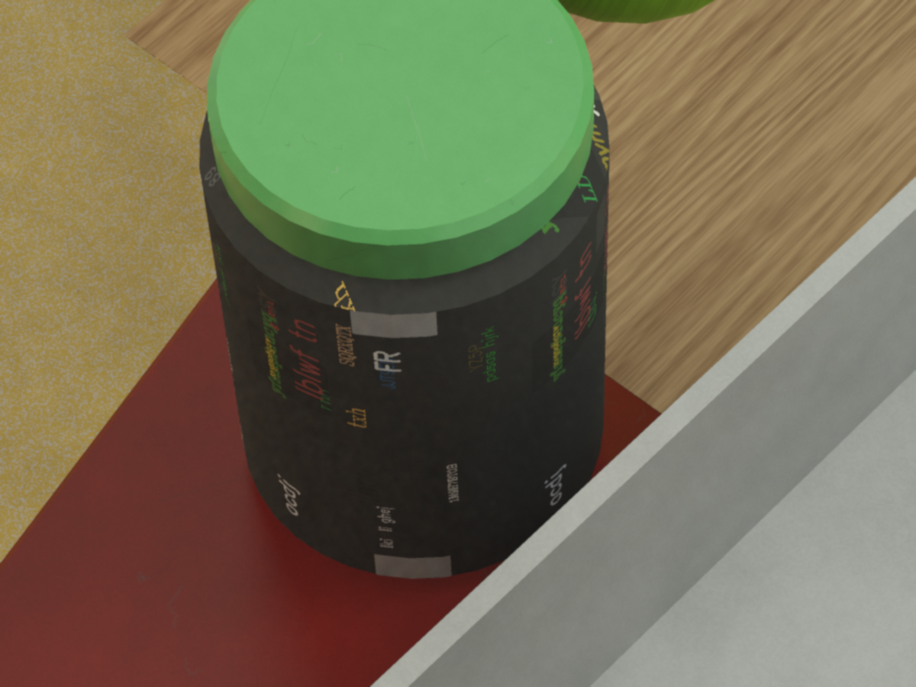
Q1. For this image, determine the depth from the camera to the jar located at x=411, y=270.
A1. 58.0 centimetres.

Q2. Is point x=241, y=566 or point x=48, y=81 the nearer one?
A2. Point x=241, y=566.

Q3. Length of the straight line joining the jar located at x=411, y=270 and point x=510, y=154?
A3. 2.9 centimetres.

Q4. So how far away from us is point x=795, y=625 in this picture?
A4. 66.5 centimetres.

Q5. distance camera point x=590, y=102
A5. 59.0 centimetres.

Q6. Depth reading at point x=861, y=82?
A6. 75.0 centimetres.

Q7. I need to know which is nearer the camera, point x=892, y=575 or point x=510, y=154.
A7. Point x=510, y=154.

